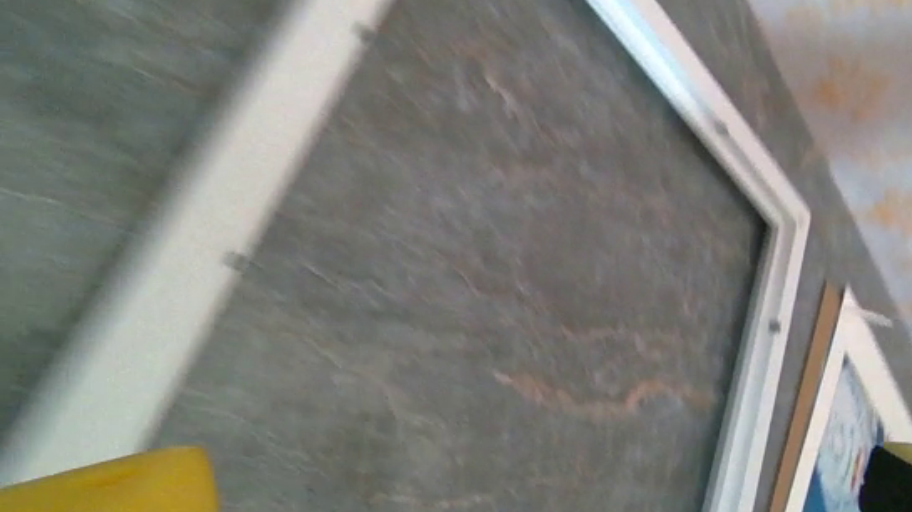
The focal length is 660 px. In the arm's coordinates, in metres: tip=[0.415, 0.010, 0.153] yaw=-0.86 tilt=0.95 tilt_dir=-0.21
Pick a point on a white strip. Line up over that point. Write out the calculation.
White strip: pixel (102, 400)
Spot straight below the gripper: (181, 381)
Error right in the image ≈ -0.025 m
Error up in the image ≈ 0.000 m
Image right, in the arm's axes = (cos(yaw), sin(yaw)) = (cos(-0.86), sin(-0.86)) = (0.652, -0.758)
Image up, in the arm's axes = (-sin(yaw), cos(yaw)) = (0.758, 0.652)
Move = error right × image right + error up × image up = -0.025 × (0.652, -0.758) + 0.000 × (0.758, 0.652) = (-0.016, 0.019) m
Goal = tip + move = (0.415, 0.010) + (-0.016, 0.019) = (0.399, 0.029) m
Distance to move = √((-0.016)² + 0.019²) = 0.025 m
Lined up before moving (within 0.02 m)? 0.025 ≥ 0.02, so no
